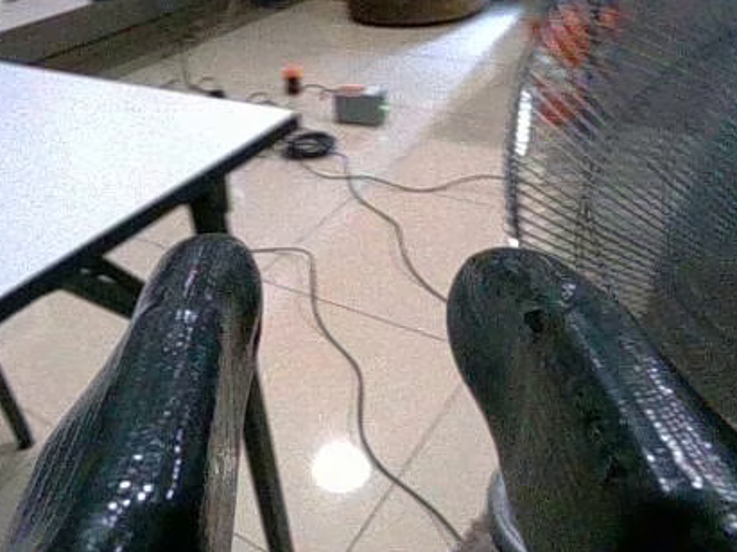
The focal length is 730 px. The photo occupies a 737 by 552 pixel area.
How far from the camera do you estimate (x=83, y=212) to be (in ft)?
1.539

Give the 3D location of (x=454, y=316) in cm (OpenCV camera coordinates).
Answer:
(1.2, 0.6, 10.8)

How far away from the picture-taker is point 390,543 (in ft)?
3.250

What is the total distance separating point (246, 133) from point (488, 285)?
499mm

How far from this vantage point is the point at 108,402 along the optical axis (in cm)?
6.1

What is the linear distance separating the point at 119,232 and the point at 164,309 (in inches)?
16.43

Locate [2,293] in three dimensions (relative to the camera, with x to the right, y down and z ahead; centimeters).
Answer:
(-21.0, 1.0, 40.2)

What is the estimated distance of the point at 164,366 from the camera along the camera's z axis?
2.54 inches

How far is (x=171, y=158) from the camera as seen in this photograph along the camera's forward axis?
0.533m

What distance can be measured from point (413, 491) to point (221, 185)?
628mm

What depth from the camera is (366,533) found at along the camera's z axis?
1.002m

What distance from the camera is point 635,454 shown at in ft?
0.210

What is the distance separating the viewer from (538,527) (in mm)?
76

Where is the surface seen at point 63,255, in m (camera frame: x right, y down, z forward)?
(-0.188, -0.012, 0.434)

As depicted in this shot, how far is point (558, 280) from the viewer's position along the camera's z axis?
0.087 m
